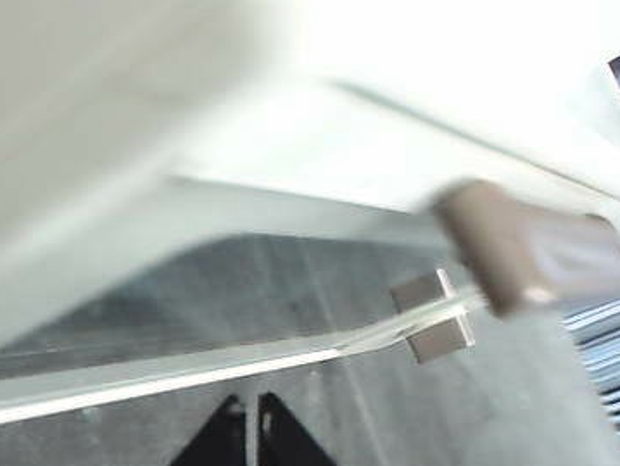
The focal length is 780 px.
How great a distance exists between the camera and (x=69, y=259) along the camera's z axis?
0.114 m

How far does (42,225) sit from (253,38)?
39mm

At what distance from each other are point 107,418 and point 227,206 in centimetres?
21.6

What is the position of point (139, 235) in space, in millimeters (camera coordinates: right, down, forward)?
(-25, 0, 115)

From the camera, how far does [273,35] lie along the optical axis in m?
0.083

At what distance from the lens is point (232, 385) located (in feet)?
1.256

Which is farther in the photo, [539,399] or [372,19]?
[539,399]

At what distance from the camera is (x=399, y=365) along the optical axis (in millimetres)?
552

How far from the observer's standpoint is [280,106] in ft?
0.290

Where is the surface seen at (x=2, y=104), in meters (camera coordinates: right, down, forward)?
(-0.040, -0.017, 0.100)

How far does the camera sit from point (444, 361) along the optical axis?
622 millimetres

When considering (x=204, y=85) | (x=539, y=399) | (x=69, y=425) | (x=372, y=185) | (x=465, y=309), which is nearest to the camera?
(x=204, y=85)

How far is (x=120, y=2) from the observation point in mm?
90

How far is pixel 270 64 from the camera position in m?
0.083

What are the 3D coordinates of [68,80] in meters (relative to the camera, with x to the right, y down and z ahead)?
(-0.030, -0.019, 0.094)

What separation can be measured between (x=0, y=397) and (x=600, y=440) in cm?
80.4

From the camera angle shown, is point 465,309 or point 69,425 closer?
point 69,425

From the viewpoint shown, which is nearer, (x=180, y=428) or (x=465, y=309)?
(x=180, y=428)

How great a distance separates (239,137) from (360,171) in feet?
0.115

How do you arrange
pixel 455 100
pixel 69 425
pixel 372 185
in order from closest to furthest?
pixel 455 100 → pixel 372 185 → pixel 69 425

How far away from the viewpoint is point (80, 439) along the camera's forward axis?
0.292 meters

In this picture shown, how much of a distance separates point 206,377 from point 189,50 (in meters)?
0.278

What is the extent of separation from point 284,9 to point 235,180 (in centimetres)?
3.0
